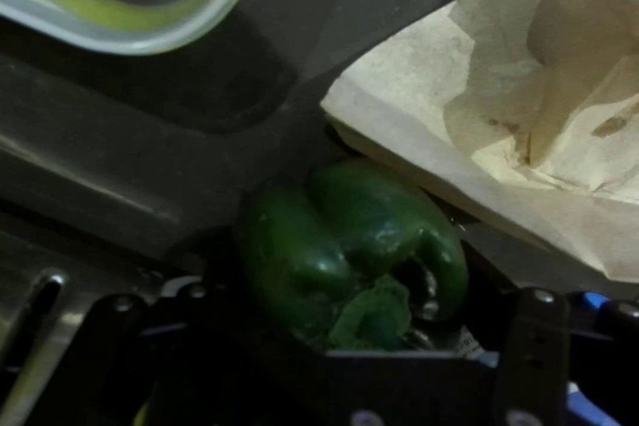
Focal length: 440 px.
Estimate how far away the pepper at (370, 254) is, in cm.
13.2
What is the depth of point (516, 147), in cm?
18.7
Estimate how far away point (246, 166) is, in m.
0.193
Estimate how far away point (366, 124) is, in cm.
14.7
